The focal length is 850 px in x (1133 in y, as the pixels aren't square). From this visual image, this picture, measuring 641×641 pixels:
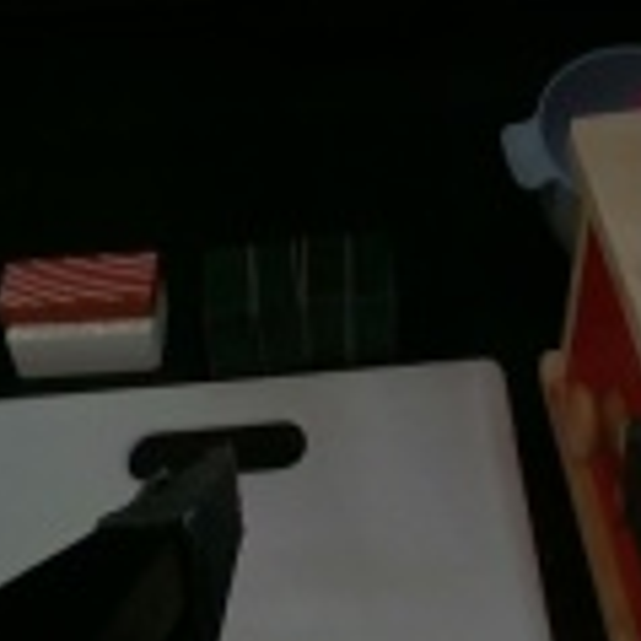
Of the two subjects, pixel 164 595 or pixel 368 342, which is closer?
pixel 164 595

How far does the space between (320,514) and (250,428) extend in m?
0.048

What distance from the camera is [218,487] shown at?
0.133 metres

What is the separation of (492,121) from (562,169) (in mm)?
94

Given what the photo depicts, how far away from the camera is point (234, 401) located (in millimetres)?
381

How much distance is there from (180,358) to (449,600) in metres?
0.156

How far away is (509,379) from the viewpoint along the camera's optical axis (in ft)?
1.239

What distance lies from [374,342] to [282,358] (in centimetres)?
4.2

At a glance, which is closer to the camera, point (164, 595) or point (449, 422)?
point (164, 595)

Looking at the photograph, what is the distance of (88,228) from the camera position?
1.497 ft

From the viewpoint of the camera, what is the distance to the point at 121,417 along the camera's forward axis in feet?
1.248

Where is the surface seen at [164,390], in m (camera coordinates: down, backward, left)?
(0.024, -0.387, 0.070)

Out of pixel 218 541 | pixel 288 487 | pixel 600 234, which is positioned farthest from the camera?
pixel 288 487

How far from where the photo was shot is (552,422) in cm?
36.1

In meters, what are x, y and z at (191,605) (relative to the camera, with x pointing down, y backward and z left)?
(0.031, -0.121, 0.018)

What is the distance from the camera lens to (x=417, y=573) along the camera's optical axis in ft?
1.068

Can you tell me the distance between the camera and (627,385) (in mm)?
296
